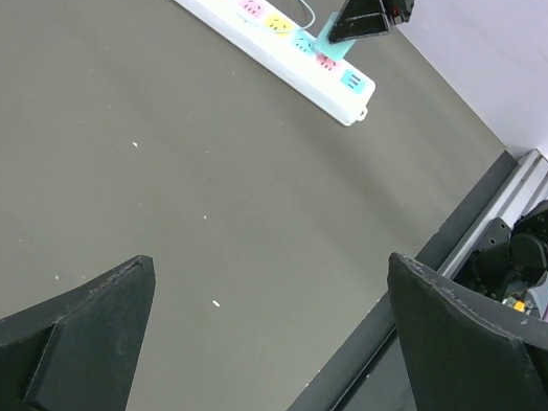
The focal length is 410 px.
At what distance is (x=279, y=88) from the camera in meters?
0.55

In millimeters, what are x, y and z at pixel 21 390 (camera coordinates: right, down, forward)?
(-46, 33, 72)

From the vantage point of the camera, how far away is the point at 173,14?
1.734 ft

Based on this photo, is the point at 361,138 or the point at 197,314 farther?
the point at 361,138

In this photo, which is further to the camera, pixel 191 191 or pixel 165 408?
pixel 191 191

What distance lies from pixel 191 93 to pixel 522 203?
532 millimetres

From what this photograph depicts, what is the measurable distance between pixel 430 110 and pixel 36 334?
0.67 meters

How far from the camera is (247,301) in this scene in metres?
0.41

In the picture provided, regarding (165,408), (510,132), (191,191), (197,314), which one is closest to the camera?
(165,408)

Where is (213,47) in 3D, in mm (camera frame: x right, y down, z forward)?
(-78, -205, 531)

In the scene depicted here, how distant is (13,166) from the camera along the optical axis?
1.230 feet

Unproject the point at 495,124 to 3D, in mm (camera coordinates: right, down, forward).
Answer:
(402, -146, 746)

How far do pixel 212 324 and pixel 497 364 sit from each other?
0.34 m

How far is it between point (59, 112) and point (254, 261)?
25.4 cm

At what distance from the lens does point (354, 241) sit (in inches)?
19.33

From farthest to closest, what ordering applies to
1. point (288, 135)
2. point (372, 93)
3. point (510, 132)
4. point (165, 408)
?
point (510, 132) → point (372, 93) → point (288, 135) → point (165, 408)

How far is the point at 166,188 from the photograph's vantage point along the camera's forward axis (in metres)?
0.42

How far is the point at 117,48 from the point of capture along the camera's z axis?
47.3cm

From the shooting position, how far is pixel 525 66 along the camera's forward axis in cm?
66.6

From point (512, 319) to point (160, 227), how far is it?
0.36m

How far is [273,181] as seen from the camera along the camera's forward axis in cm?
48.1

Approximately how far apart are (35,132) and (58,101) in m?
0.04
